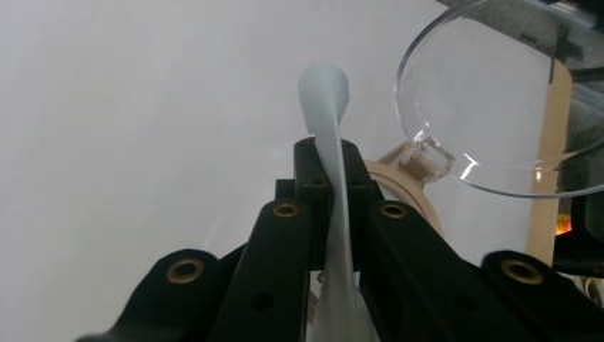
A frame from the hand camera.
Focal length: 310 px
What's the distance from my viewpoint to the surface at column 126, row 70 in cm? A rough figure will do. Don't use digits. twenty-four centimetres
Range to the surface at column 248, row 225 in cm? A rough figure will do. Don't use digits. twenty-two centimetres
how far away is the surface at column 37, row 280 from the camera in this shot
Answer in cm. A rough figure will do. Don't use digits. nineteen centimetres
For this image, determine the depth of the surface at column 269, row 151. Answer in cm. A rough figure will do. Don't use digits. twenty-four centimetres
